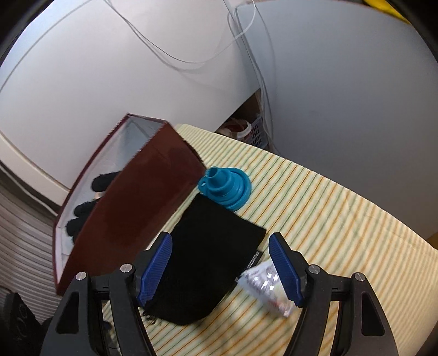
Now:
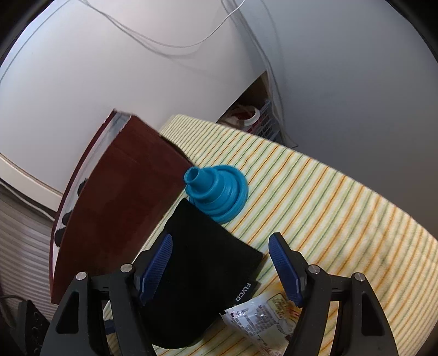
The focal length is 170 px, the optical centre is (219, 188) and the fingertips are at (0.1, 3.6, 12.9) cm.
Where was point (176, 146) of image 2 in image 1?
[194, 150]
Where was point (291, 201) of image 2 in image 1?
[284, 194]
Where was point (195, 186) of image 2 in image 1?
[213, 181]
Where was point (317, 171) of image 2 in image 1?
[302, 174]
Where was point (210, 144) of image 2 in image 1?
[218, 151]
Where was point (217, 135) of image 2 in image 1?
[224, 144]
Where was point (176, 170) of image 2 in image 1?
[192, 169]
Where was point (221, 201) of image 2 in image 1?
[232, 194]
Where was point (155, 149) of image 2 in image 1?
[176, 151]
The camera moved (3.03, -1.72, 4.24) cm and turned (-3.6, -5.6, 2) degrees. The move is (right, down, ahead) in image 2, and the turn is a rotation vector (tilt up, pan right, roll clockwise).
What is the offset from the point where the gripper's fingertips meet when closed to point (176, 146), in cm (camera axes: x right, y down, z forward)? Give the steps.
Match in image 1: (194, 150)
Lens distortion: small
Corrected for the turn = (194, 150) rotated by (3.6, 5.6, -2) degrees = (209, 140)
Disparity in x = 209 - 176 = 33 px
Pixels from centre = 209 - 219 = -10 px
Depth = (focal length · move right - pixels from centre · move ahead) / disparity = (170 · 3.03 - (-10) · 4.24) / 33 = (515.1 - (-42.4)) / 33 = 557.5 / 33 = 16.9 cm
Right of the camera ≈ -4.5 cm
Down from the camera ≈ -4.4 cm
Offset = (right, down, depth) - fingertips = (-4.5, -4.4, 16.9) - (0.1, 3.6, 12.9) = (-4.6, -8.0, 4.0) cm
Would closing now pinch that exact spot? no
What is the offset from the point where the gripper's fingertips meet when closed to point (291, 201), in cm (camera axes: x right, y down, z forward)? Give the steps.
Match in image 1: (284, 194)
Lens distortion: small
Corrected for the turn = (284, 194) rotated by (3.6, 5.6, -2) degrees = (304, 181)
Disparity in y = 181 - 201 = -20 px
Pixels from centre = 181 - 188 = -7 px
Depth = (focal length · move down - pixels from centre · move ahead) / disparity = (170 · (-1.72) - (-7) · 4.24) / (-20) = (-292.4 - (-29.68)) / (-20) = -262.72 / (-20) = 13.1 cm
Right of the camera ≈ 6.0 cm
Down from the camera ≈ 1.1 cm
Offset = (right, down, depth) - fingertips = (6.0, 1.1, 13.1) - (0.1, 3.6, 12.9) = (5.9, -2.5, 0.2) cm
Would closing now pinch that exact spot? no
